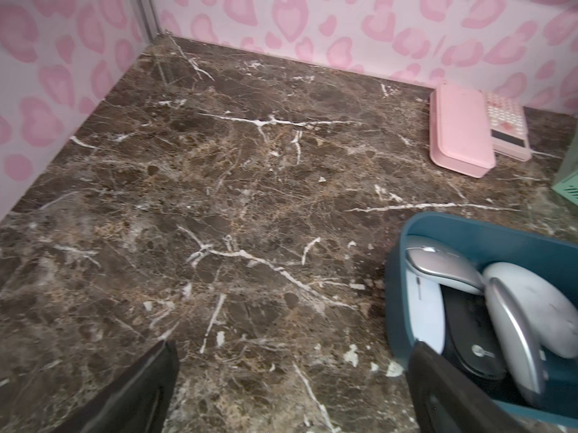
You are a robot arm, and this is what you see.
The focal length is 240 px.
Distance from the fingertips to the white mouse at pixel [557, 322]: 12.8 in.
